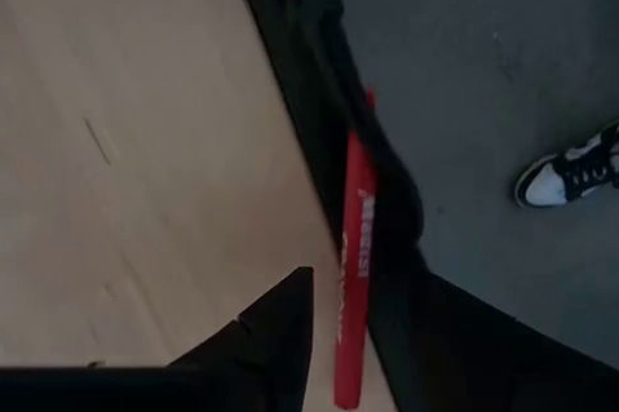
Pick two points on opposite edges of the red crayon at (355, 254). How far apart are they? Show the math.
Real size ≈ 7.9 cm
Edges: (347, 410), (362, 144)
Apparent size = √((362 − 347)² + (410 − 144)²) = 266 px
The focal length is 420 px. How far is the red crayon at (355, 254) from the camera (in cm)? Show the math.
Distance = focal length × real size / apparent size = 420 × 7.9 / 266 = 12.5 cm
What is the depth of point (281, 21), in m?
0.112
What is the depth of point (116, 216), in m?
0.123
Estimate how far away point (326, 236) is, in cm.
12.5
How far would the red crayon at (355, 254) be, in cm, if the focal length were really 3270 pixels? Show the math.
Distance = focal length × real size / apparent size = 3270 × 7.9 / 266 = 97.1 cm
